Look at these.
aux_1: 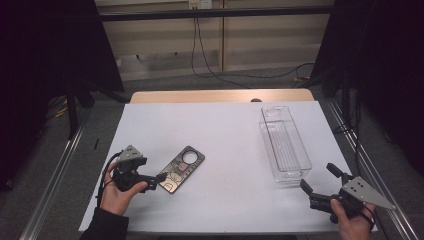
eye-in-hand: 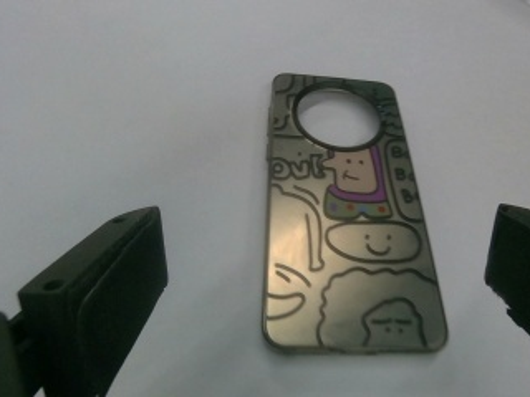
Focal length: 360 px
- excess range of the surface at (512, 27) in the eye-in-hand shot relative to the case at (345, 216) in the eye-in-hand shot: 4.8 inches
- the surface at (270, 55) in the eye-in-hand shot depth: 10.1 inches
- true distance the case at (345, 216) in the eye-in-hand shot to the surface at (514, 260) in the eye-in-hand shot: 3.7 inches
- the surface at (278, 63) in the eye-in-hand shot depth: 9.9 inches
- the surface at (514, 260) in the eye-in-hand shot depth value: 3.2 inches
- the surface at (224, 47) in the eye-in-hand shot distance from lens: 10.2 inches
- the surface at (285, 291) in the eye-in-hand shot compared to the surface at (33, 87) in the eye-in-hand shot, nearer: The surface at (285, 291) in the eye-in-hand shot
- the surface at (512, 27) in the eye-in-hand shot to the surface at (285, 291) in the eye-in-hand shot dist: 12.3 inches
